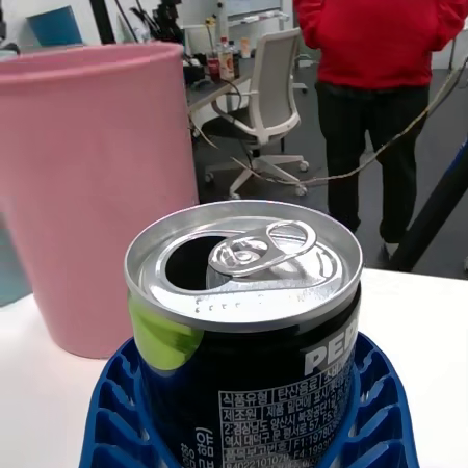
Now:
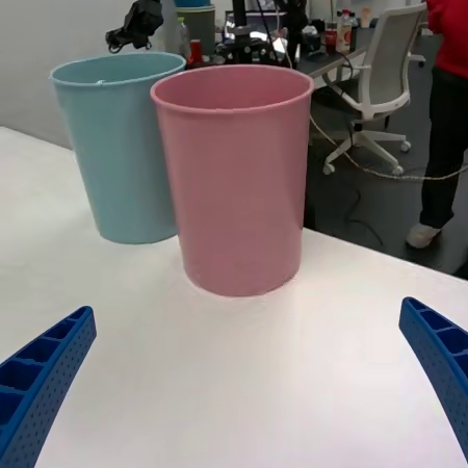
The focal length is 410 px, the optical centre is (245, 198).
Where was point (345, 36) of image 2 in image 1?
[228, 64]
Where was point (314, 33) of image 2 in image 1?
[197, 64]
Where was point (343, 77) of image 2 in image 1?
[233, 106]
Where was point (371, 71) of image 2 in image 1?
[259, 95]
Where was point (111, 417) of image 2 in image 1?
out of view
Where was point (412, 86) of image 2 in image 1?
[299, 111]
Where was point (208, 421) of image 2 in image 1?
out of view
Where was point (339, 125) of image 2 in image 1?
[237, 154]
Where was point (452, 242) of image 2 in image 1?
[365, 249]
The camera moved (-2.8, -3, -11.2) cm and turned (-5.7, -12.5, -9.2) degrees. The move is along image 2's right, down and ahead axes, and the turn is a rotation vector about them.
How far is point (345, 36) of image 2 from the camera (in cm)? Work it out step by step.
Match in image 1: (228, 64)
Lens distortion: small
Without the rotation = (228, 64) rotated by (5.7, 12.5, 9.2) degrees = (346, 20)
Disparity in y = 20 - 36 = -16 px
Pixels from centre = 20 - 198 = -178 px
Depth = (focal length * move down - pixels from centre * move ahead) / disparity = (410 * (-3) - (-178) * (-11.2)) / (-16) = (-1230 - 1993.6) / (-16) = -3223.6 / (-16) = 201.5 cm
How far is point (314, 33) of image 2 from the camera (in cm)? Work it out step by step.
Match in image 1: (197, 64)
Lens distortion: small
Without the rotation = (197, 64) rotated by (5.7, 12.5, 9.2) degrees = (313, 18)
Disparity in y = 18 - 33 = -15 px
Pixels from centre = 18 - 198 = -180 px
Depth = (focal length * move down - pixels from centre * move ahead) / disparity = (410 * (-3) - (-180) * (-11.2)) / (-15) = (-1230 - 2016) / (-15) = -3246 / (-15) = 216.4 cm
